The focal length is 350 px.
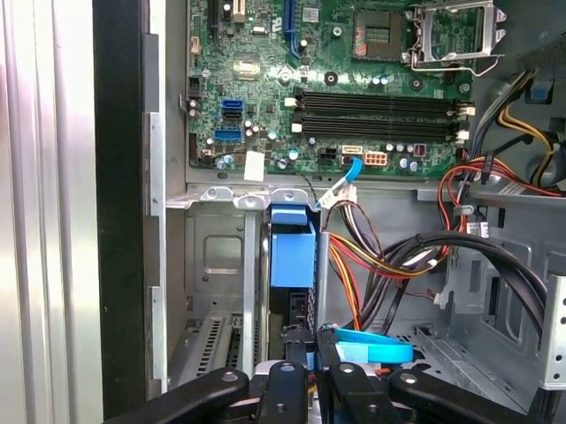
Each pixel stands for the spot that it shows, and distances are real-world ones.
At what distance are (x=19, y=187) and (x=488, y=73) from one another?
436 mm

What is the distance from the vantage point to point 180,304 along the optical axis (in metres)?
0.294

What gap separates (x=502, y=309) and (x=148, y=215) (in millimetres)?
334

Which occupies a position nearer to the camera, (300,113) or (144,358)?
(144,358)

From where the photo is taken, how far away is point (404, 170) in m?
0.317

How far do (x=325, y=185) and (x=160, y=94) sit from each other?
19.7cm

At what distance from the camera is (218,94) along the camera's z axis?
298mm

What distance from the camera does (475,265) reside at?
0.286 metres

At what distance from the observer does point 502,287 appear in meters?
0.331

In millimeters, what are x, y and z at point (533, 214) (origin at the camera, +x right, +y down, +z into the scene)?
(171, -1, 237)

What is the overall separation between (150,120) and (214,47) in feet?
0.581

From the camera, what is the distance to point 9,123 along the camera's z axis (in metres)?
0.306

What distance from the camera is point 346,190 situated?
31.6 cm

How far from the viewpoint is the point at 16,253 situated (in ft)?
1.044

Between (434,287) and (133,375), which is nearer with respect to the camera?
(133,375)

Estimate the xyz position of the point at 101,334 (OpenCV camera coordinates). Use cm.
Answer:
(-8.0, 5.2, 15.3)

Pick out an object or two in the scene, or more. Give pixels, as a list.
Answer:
- blue cable [377, 346]

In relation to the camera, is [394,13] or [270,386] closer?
[270,386]
